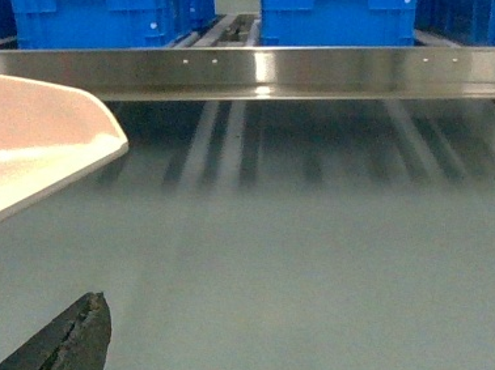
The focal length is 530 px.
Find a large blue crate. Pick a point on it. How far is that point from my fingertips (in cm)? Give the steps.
Where the fingertips would meet: at (314, 326), depth ≈ 10.1 cm
Large blue crate: at (326, 5), depth ≈ 103.7 cm
Forward = object depth − fingertip depth = 103.7 − 10.1 = 93.6 cm
Right of the fingertips ≈ 10.7 cm
Down from the fingertips ≈ -42.5 cm
Straight-line distance = √(forward² + right² + down²) = √(93.6² + 10.7² + (-42.5)²) = 103.4 cm
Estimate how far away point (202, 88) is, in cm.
104.3
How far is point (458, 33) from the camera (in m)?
1.245
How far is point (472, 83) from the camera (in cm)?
105.0
